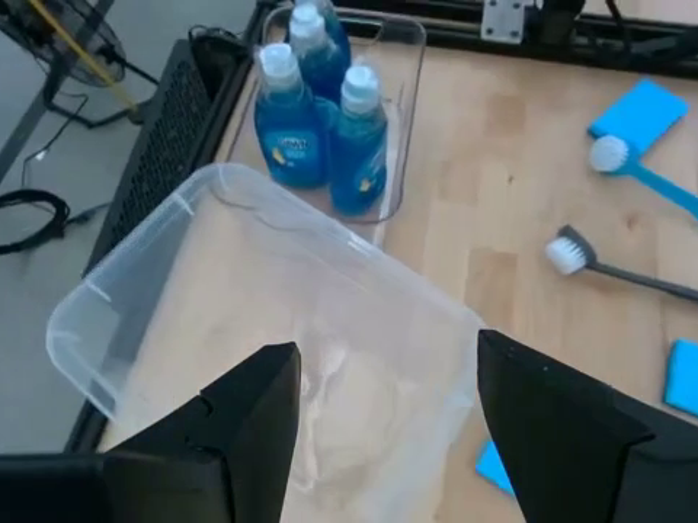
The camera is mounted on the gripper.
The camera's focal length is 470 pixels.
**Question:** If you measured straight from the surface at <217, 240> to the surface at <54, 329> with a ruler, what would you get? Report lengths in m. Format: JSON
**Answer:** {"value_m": 0.216}

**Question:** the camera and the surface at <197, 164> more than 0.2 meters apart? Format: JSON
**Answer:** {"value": true}

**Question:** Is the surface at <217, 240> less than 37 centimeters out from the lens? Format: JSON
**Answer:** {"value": false}

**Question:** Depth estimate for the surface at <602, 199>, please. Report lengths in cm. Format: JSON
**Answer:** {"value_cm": 51.4}

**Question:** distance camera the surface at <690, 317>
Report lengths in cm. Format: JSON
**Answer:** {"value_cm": 45.3}

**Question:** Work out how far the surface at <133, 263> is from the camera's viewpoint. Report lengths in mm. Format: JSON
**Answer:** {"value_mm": 339}

